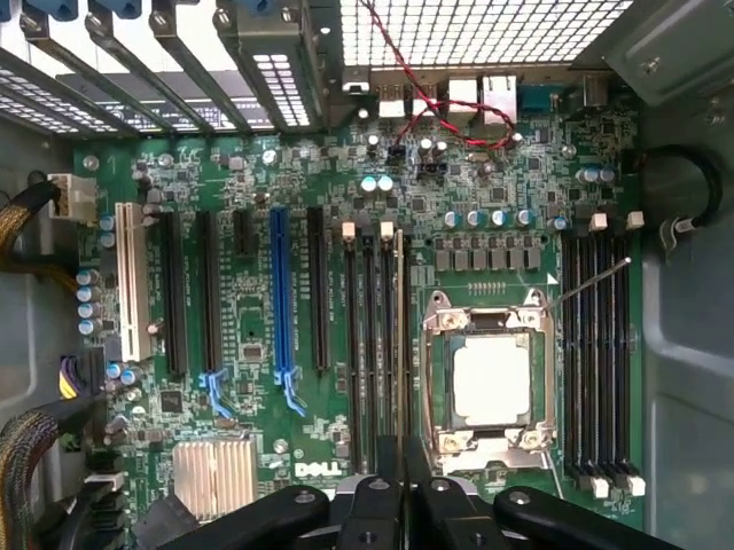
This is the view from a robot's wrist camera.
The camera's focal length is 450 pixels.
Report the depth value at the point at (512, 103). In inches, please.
Around 9.0in.
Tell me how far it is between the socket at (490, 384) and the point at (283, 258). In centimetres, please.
I'd say 13.5cm.
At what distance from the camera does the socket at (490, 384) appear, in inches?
10.0in, roughly.
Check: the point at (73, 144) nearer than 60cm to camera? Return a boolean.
true
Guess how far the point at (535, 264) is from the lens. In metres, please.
Somewhere near 0.254m.
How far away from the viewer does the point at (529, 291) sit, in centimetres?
26.1cm from the camera.
